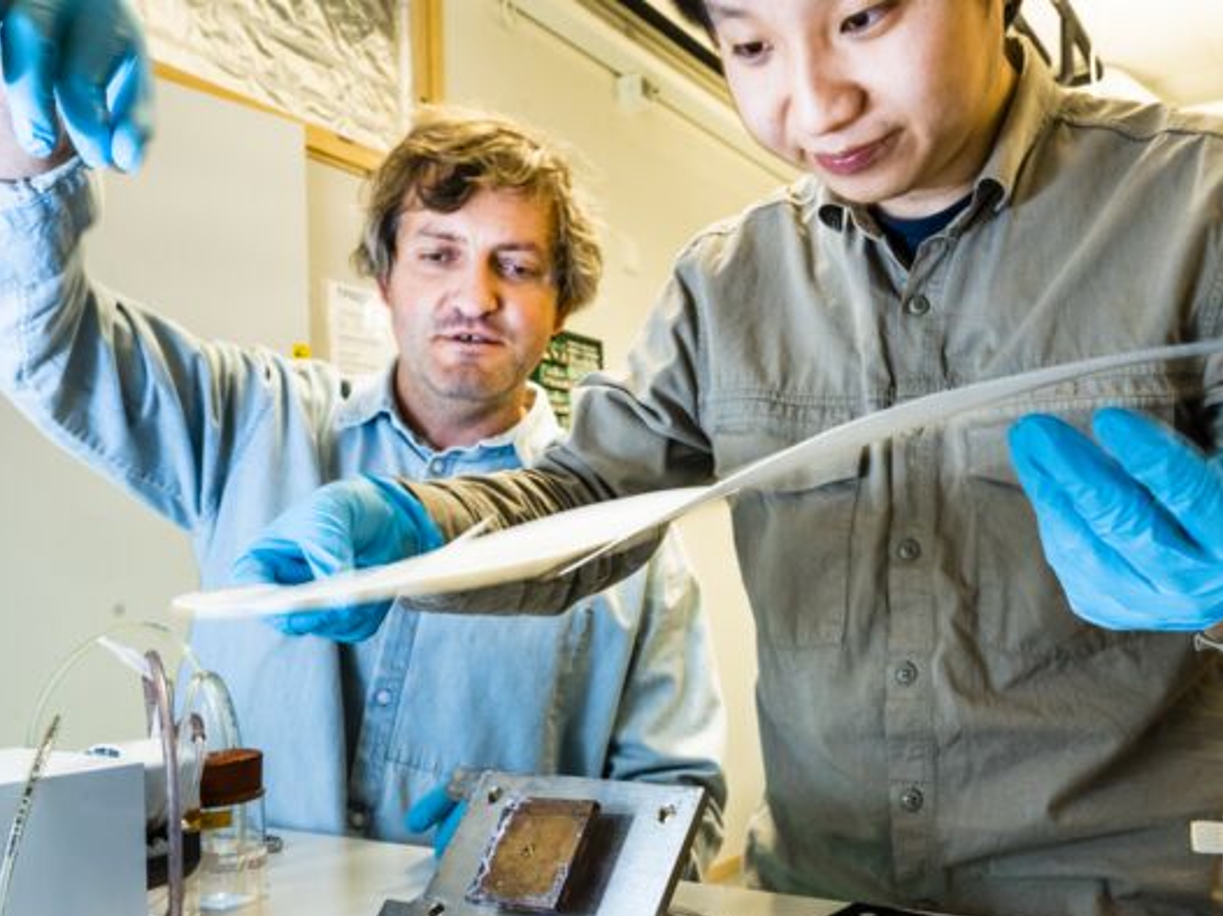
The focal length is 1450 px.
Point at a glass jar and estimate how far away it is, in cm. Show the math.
Position in the image: (231, 831)
Edge pixels: (226, 910), (235, 749)
Apparent span = sqrt((235 - 226)**2 + (910 - 749)**2) = 161 px
True span ~ 9.7 cm
Distance from the camera = focal length * true span / apparent span = 1450 * 9.7 / 161 = 87.4 cm
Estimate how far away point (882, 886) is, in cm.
86.9
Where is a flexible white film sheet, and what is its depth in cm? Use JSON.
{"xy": [659, 505], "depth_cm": 64.3}
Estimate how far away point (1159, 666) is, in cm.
81.1
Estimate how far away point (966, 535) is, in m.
0.850
